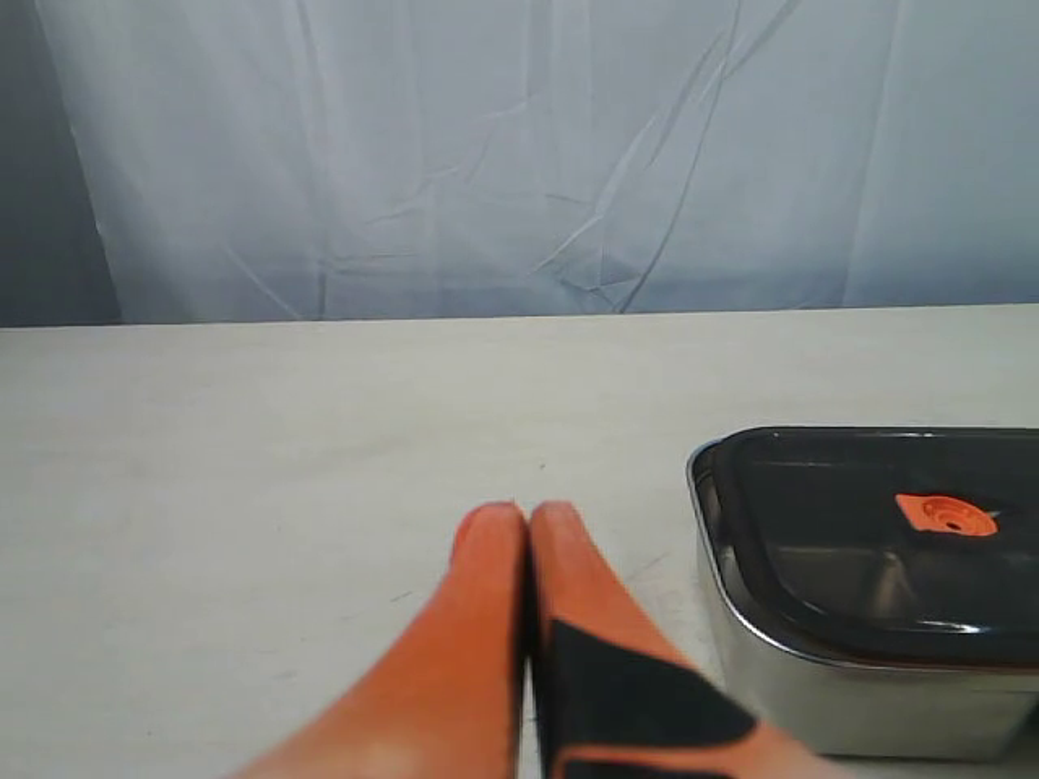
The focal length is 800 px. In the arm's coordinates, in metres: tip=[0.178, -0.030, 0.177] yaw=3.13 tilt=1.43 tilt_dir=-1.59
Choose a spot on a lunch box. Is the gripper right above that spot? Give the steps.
Lunch box: at (870, 555)
Spot straight below the gripper: below the image
Offset right in the image ≈ 0.150 m
Offset up in the image ≈ 0.155 m
Image right, in the arm's axes = (cos(yaw), sin(yaw)) = (cos(3.13), sin(3.13)) = (-1.000, 0.012)
Image up, in the arm's axes = (-sin(yaw), cos(yaw)) = (-0.012, -1.000)
Move = offset right · image right + offset up · image up = 0.150 · (-1.000, 0.012) + 0.155 · (-0.012, -1.000) = (-0.152, -0.153) m
New position = tip + move = (0.178, -0.030) + (-0.152, -0.153) = (0.026, -0.183) m
Length of the move = √((-0.152)² + (-0.153)²) = 0.216 m
Lined up (within 0.02 m)? 0.216 ≥ 0.02, so no
